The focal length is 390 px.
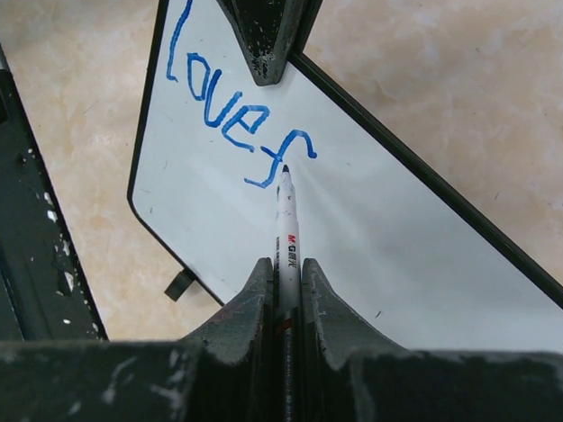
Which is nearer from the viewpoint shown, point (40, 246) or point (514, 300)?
point (514, 300)

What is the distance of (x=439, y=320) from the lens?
0.190 m

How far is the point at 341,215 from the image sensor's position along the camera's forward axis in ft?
0.638

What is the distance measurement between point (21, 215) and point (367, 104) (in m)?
0.326

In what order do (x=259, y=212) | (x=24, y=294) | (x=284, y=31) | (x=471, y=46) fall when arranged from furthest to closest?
(x=24, y=294) → (x=471, y=46) → (x=259, y=212) → (x=284, y=31)

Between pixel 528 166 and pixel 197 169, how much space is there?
0.274 meters

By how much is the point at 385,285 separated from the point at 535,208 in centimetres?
20.5

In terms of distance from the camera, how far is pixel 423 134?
0.331 metres

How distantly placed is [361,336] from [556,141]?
1.114 ft

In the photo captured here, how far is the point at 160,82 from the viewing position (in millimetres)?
228

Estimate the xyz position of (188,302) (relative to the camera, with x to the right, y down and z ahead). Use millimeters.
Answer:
(-80, 80, 344)

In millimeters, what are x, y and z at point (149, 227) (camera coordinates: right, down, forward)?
(-107, 13, 325)

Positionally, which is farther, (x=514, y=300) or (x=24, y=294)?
(x=24, y=294)

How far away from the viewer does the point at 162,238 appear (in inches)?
12.64

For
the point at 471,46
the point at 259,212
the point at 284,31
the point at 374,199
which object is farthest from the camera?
the point at 471,46

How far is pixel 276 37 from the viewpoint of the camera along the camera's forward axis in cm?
15.8

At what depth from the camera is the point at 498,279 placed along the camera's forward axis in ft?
0.523

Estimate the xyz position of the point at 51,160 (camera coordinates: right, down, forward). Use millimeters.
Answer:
(-209, -46, 364)

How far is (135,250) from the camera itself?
0.352 metres

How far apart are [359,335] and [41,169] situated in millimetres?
377

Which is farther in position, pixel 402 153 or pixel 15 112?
pixel 15 112

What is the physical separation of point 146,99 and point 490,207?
0.920 ft

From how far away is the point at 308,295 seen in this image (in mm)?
102
